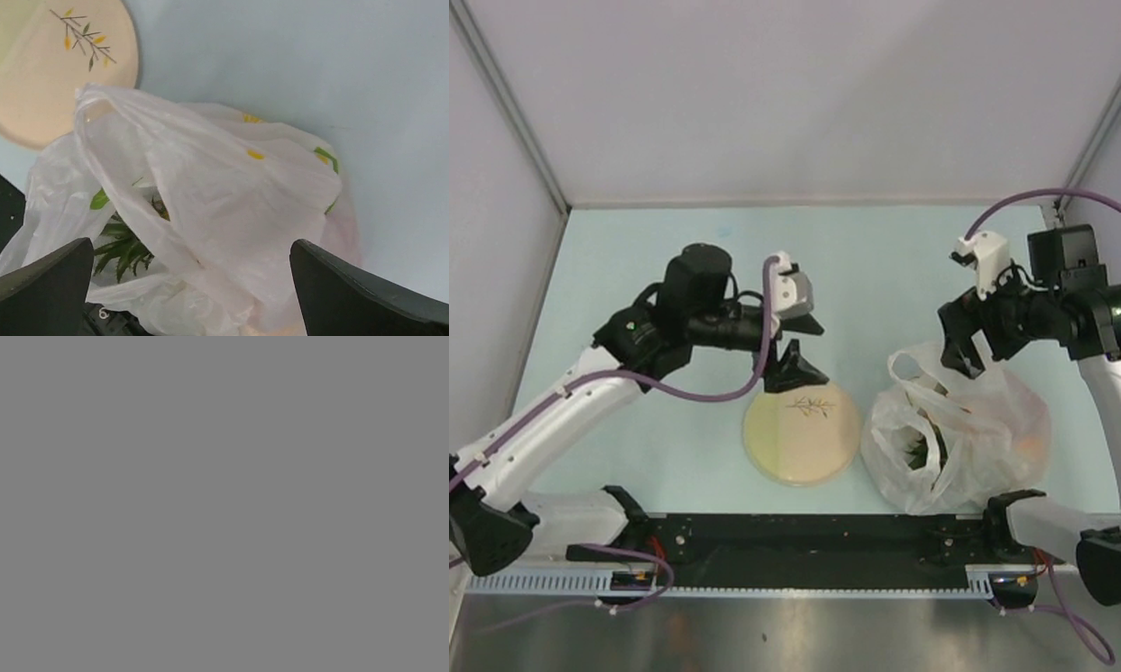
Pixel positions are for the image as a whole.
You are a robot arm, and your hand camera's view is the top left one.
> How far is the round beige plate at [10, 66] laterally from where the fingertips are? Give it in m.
Just about 0.211 meters to the left.
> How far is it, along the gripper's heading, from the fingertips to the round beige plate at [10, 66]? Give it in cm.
About 29.6 centimeters.
